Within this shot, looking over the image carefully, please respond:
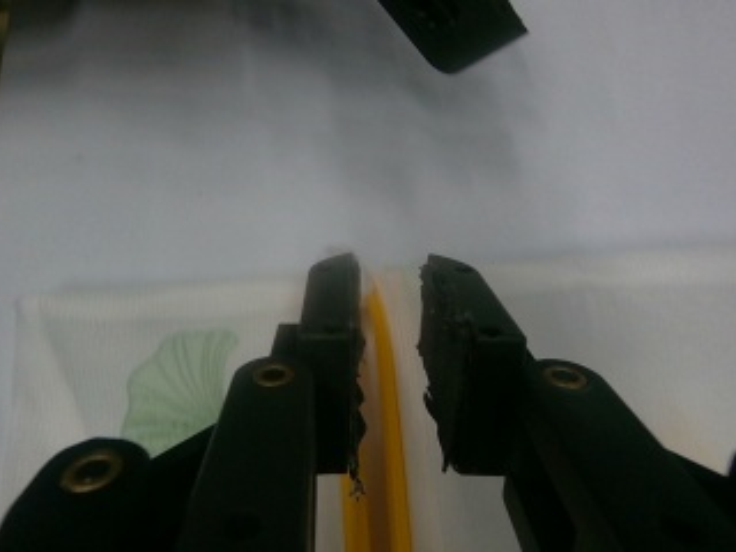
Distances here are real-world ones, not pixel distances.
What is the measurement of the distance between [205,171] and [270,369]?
11.4cm

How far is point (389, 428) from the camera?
0.134 metres

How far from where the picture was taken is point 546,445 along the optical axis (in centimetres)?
6.5

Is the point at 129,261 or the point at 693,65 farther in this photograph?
the point at 693,65

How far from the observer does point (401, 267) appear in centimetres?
16.3

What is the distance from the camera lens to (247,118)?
0.176 metres

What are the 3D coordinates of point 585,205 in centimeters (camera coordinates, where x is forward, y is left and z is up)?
(18.0, -7.6, 2.5)

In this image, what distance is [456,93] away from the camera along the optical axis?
7.53 inches

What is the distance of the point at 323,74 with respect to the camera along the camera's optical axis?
0.187 m

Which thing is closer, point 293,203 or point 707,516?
point 707,516

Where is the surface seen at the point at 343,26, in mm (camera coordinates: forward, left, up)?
(196, 10, 98)

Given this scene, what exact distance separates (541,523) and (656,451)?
1.7cm

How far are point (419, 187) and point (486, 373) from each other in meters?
0.109

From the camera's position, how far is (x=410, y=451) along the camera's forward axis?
13.9 centimetres

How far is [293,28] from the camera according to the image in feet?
0.632

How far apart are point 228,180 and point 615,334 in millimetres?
136

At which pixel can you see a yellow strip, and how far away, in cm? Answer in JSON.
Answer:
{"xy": [380, 346], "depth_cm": 14.5}
